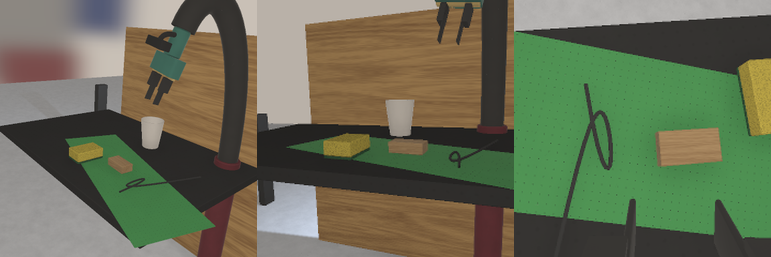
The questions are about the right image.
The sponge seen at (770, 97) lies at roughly 38.6 cm from the camera.
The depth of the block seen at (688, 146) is 37.6 cm.
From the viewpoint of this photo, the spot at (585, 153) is 38.2 cm away.
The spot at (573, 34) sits 39.5 cm from the camera.
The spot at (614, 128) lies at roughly 39.0 cm from the camera.
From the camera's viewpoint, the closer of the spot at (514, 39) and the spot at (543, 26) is the spot at (514, 39).
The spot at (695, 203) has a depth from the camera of 39.6 cm.
